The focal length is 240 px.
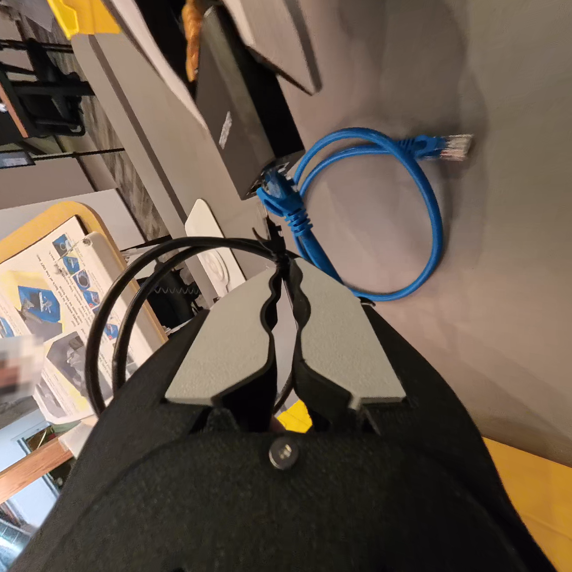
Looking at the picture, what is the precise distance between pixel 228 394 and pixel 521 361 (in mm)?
198

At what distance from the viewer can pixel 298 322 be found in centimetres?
10.7

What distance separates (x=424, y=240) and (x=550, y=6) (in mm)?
111

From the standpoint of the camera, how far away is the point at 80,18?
0.759ft

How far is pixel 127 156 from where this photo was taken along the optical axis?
307.3cm

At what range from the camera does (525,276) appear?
0.459ft

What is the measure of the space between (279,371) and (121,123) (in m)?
0.670

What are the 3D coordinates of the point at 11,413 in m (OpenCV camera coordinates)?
(-3.371, 1.562, 2.950)

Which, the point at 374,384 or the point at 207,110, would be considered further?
the point at 207,110

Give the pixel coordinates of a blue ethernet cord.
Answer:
(437,223)

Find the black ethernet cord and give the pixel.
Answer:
(102, 309)

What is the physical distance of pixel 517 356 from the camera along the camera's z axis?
0.161 m

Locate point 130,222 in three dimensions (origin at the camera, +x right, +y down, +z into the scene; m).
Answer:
(-2.757, -1.132, 4.251)

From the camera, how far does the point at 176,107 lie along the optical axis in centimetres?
34.7

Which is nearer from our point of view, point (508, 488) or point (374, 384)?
point (374, 384)

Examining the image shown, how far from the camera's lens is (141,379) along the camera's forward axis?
0.221 ft

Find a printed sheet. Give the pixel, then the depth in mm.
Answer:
(46,309), 385 mm

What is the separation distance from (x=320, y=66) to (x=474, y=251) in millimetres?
168

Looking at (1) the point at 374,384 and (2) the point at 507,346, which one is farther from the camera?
(2) the point at 507,346

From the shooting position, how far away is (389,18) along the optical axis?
5.32 inches
